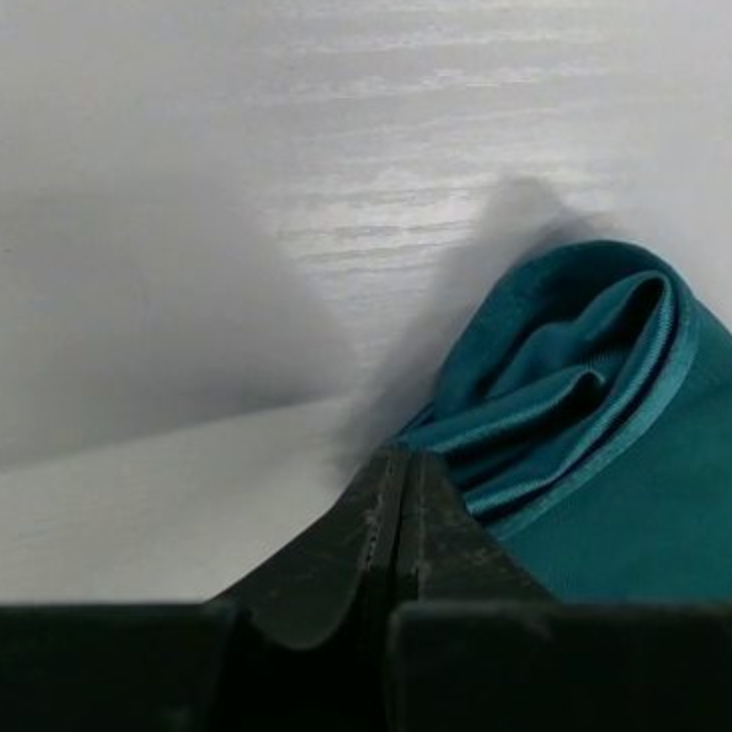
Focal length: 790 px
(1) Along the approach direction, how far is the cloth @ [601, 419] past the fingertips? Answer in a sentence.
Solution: To be level with the cloth @ [601, 419], the gripper must still advance 0.7 cm.
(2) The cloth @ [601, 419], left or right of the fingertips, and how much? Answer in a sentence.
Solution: The TCP must translate sideways to align with the cloth @ [601, 419], by 3.7 cm to the right.
